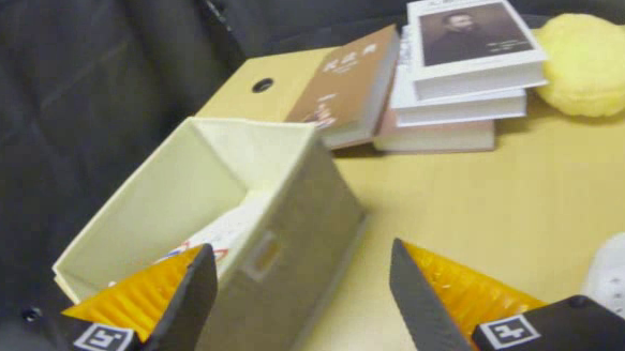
Is the surface at (184, 147) farther from the camera than the tabletop located at (575, 189)?

Yes.

Is the surface at (402, 178) farther from the camera than the surface at (109, 334)?

Yes.

Is the surface at (303, 134) farther from the camera than the surface at (389, 248)?

No.

Is the surface at (202, 178) farther from the camera than the surface at (160, 317)?

Yes.

If you stretched a string from the surface at (402, 178) straight to the surface at (160, 317), how long would it be?

Around 37.2 cm.

